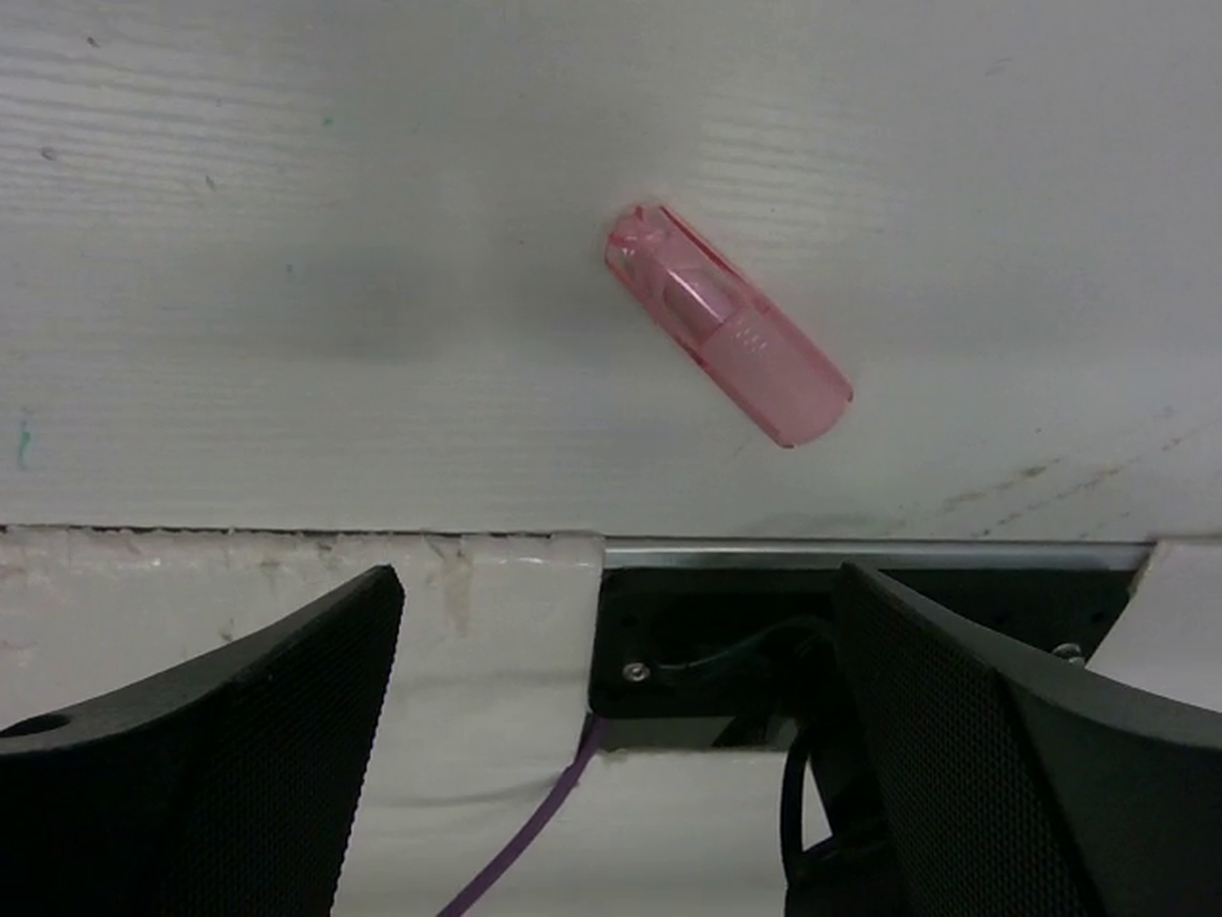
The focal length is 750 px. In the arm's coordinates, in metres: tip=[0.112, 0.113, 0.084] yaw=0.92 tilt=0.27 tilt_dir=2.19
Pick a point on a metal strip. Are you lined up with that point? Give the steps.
Metal strip: pixel (625, 553)
Spot straight below the gripper: (598, 374)
Gap right in the image: about 0.008 m
Gap up in the image: about -0.070 m
Image right, in the arm's axes = (cos(yaw), sin(yaw)) = (cos(0.92), sin(0.92)) = (0.606, 0.796)
Image up, in the arm's axes = (-sin(yaw), cos(yaw)) = (-0.796, 0.606)
Move = gap right * image right + gap up * image up = 0.008 * (0.606, 0.796) + (-0.070) * (-0.796, 0.606) = (0.061, -0.036) m
Goal = tip + move = (0.112, 0.113) + (0.061, -0.036) = (0.173, 0.077) m
Length of the move = sqrt(0.061^2 + (-0.036)^2) = 0.071 m
Lined up (within 0.02 m)? 0.071 >= 0.02, so no
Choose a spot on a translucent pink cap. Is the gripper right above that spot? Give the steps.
Translucent pink cap: pixel (766, 363)
Spot straight below the gripper: (598, 374)
Gap right in the image: about 0.045 m
Gap up in the image: about 0.008 m
Image right, in the arm's axes = (cos(yaw), sin(yaw)) = (cos(0.92), sin(0.92)) = (0.606, 0.796)
Image up, in the arm's axes = (-sin(yaw), cos(yaw)) = (-0.796, 0.606)
Move = gap right * image right + gap up * image up = 0.045 * (0.606, 0.796) + 0.008 * (-0.796, 0.606) = (0.021, 0.041) m
Goal = tip + move = (0.112, 0.113) + (0.021, 0.041) = (0.133, 0.154) m
Length of the move = sqrt(0.021^2 + 0.041^2) = 0.046 m
Lined up (within 0.02 m)? 0.046 >= 0.02, so no
